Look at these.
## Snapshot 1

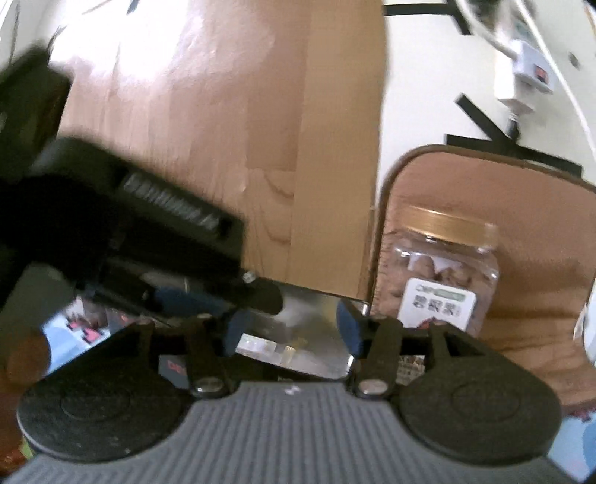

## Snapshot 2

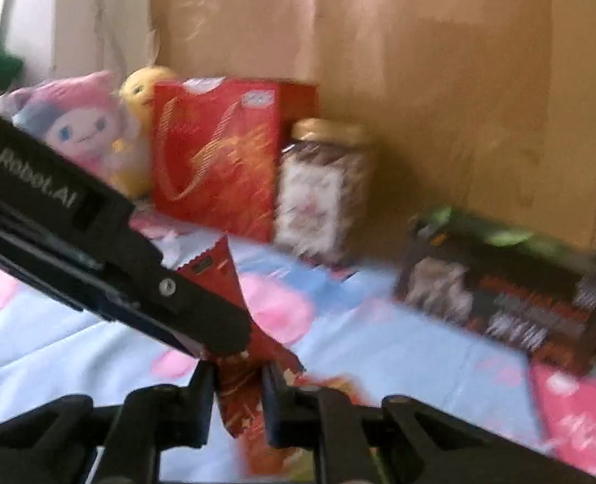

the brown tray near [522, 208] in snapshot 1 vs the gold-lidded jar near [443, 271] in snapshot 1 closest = the gold-lidded jar
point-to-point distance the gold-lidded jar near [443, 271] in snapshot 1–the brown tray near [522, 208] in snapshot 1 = 16 centimeters
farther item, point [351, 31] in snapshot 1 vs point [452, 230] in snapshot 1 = point [351, 31] in snapshot 1
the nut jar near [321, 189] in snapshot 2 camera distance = 42 centimeters
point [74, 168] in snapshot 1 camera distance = 6 centimeters
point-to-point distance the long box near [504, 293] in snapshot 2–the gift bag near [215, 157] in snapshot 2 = 35 centimeters
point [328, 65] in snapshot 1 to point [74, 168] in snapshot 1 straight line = 28 centimeters
